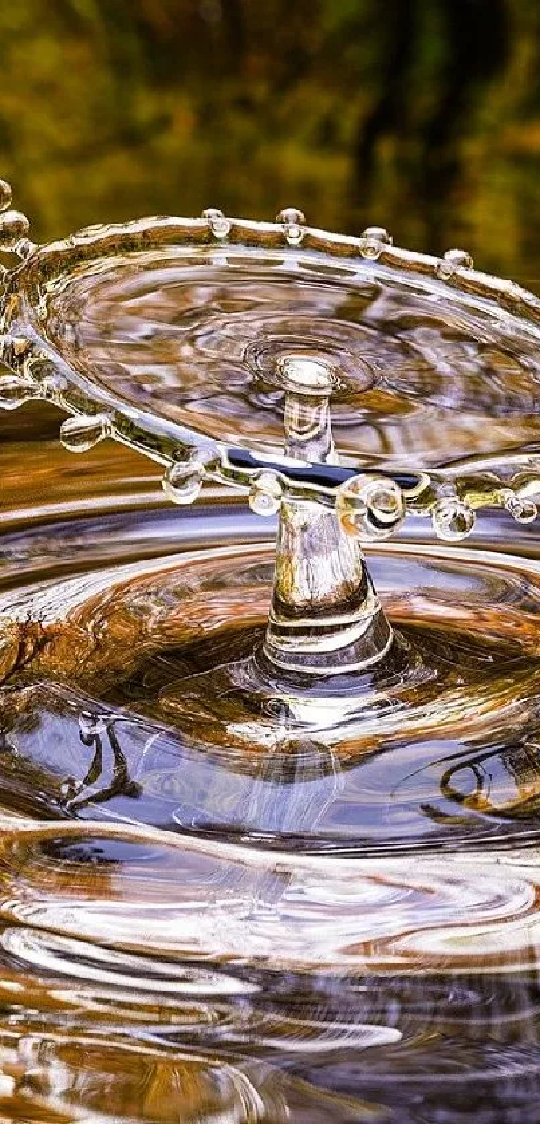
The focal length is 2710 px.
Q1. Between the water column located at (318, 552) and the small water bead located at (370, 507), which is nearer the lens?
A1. small water bead

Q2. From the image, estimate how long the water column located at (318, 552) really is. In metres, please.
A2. 0.022

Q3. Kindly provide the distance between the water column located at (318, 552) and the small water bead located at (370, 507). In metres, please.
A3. 0.028

